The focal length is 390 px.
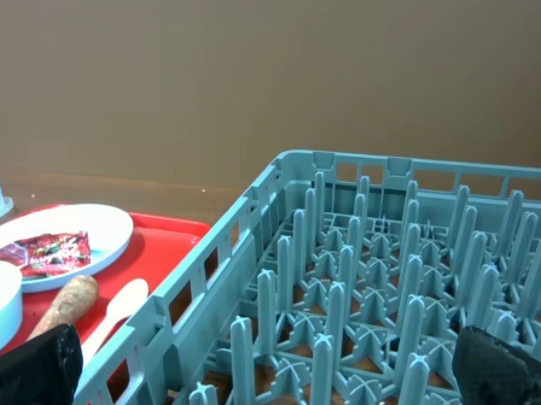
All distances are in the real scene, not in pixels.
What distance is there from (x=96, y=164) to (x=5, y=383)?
0.714 m

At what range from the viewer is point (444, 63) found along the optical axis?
20.34 inches

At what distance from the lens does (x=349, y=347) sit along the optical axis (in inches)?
13.07

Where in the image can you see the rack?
(405, 286)

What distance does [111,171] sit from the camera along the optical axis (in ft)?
2.353

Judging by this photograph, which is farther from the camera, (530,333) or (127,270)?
(127,270)

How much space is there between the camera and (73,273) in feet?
1.341

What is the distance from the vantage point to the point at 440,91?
533 mm

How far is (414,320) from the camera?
263mm

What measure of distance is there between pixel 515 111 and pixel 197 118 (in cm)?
46.0

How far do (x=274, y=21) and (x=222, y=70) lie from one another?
10.5 centimetres

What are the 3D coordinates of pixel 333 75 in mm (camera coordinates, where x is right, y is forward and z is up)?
(90, 555, 181)

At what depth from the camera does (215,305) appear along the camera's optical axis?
329 millimetres

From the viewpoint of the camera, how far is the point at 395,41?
1.703 ft

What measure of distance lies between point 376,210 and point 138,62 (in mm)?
429

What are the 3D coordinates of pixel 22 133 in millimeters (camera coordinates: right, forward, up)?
(-464, 724, 130)

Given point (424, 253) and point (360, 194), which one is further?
point (360, 194)
